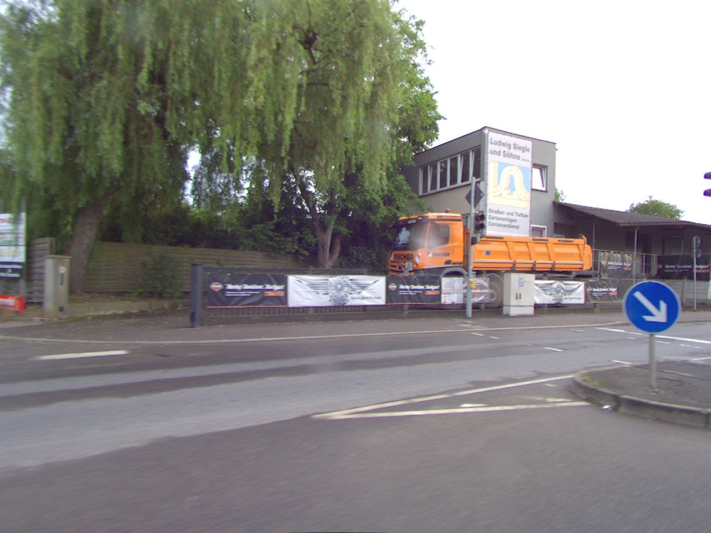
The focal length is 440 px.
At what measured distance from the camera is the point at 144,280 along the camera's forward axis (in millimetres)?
15159

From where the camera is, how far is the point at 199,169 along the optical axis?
652 inches

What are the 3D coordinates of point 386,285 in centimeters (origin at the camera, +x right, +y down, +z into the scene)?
(89, 54, 1278)

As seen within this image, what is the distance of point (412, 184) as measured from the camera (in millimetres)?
26941

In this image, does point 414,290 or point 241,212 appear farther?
point 241,212

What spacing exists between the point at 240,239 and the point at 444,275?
10449 millimetres

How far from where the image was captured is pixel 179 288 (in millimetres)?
16203

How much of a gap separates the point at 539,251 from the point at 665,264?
1293 centimetres

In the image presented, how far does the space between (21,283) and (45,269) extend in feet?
3.74

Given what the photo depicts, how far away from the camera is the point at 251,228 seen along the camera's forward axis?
64.0 ft

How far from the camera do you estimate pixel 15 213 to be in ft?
40.6

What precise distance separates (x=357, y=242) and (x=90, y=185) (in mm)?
15822

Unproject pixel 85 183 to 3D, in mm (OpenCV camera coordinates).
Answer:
(-7997, -2369, 12720)

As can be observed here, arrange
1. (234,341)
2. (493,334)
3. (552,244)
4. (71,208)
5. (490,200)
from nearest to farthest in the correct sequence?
(234,341)
(493,334)
(71,208)
(552,244)
(490,200)

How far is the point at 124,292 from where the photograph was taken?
51.4ft

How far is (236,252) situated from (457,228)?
987 cm

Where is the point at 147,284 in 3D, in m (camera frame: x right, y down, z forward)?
(-7.59, 0.64, 15.71)

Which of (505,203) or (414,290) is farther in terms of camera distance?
(505,203)

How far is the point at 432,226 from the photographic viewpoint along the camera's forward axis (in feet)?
49.4

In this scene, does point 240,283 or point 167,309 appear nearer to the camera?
point 240,283

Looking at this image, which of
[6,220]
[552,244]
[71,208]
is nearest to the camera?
[6,220]

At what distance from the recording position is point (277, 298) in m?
11.2

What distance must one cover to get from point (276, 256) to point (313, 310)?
757 centimetres
